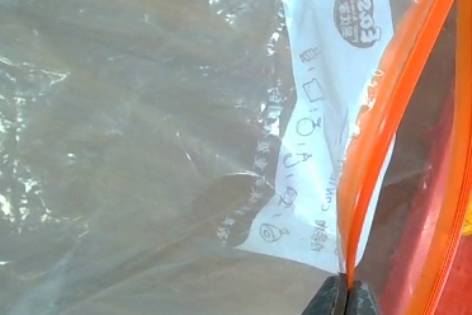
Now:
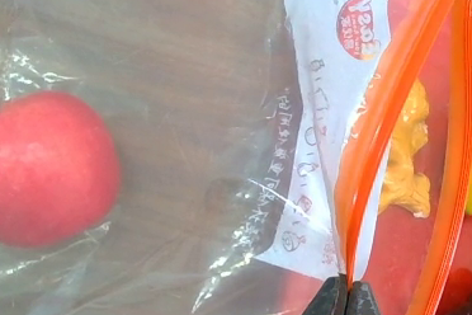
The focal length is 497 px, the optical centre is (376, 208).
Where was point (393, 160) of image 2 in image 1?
out of view
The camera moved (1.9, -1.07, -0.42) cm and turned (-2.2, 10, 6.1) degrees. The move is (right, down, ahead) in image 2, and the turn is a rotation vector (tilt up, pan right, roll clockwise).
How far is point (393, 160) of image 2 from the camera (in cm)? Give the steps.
Match in image 1: out of view, so can't triangulate
Depth ≈ 35.6 cm
